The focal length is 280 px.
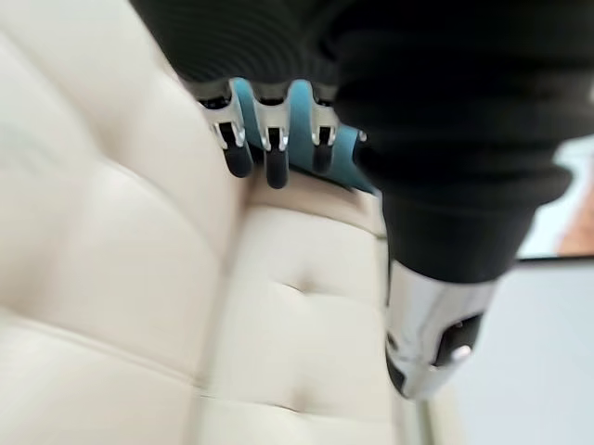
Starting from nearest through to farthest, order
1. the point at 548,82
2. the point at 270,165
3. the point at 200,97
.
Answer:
the point at 548,82
the point at 200,97
the point at 270,165

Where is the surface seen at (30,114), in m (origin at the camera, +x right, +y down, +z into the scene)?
(-0.191, -0.080, 0.193)

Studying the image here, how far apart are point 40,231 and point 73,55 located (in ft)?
0.466

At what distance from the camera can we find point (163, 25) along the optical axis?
62 millimetres

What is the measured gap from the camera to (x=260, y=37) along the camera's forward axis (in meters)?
0.061

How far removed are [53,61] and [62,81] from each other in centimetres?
1.4

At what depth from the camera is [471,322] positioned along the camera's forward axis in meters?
0.075

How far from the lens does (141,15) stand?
6.0cm

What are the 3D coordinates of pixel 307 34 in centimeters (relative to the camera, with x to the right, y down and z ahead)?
(0.0, -3.9, 5.6)

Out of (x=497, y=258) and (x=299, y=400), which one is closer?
(x=497, y=258)

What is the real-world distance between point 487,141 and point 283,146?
5.38 inches

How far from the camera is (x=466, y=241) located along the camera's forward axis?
6.1cm

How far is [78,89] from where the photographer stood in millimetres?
230

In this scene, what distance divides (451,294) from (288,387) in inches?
20.77

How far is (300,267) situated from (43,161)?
509 millimetres

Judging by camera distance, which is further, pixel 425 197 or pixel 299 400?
pixel 299 400

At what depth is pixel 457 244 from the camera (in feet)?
0.204

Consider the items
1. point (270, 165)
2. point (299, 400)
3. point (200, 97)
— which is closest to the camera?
point (200, 97)

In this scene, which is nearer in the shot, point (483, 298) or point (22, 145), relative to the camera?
point (483, 298)

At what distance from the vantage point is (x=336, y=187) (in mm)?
811

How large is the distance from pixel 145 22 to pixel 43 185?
20.8 centimetres

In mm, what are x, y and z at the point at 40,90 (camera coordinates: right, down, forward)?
(-192, -101, 202)

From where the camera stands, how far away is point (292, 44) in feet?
0.198
